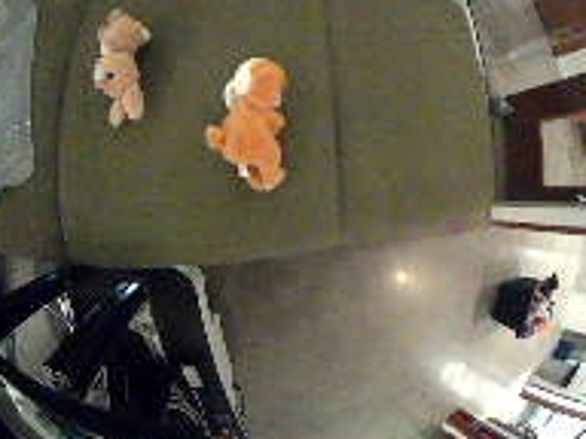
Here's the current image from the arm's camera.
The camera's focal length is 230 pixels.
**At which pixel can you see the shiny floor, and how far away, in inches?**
(x=392, y=339), 45 inches

